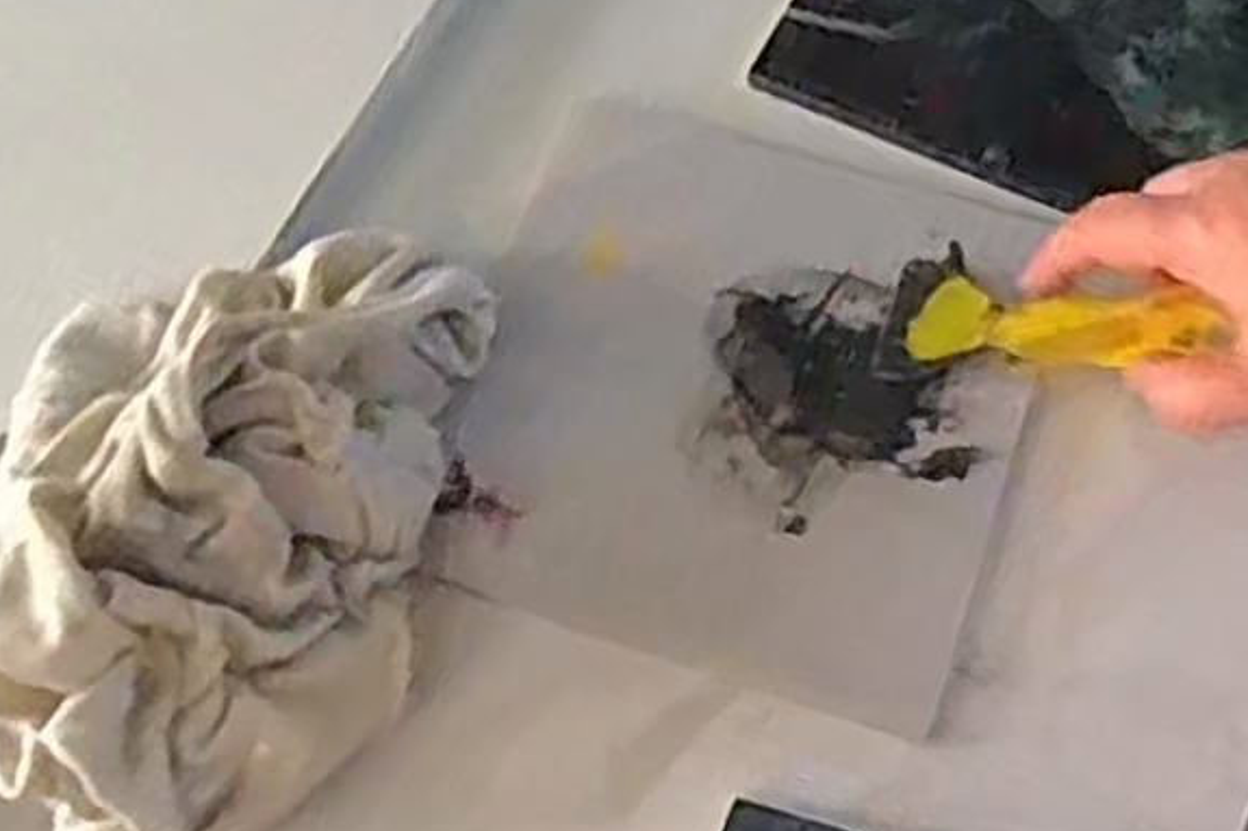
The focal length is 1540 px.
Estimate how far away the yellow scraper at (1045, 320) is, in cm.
53.2
